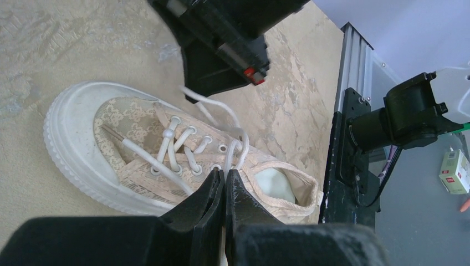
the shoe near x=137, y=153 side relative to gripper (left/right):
left
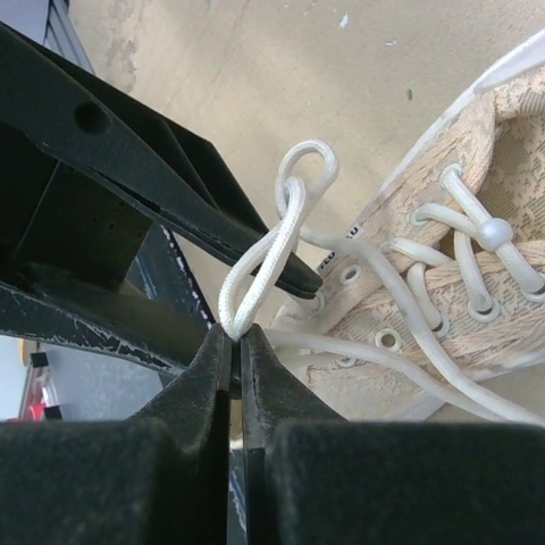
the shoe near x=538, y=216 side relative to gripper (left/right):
right
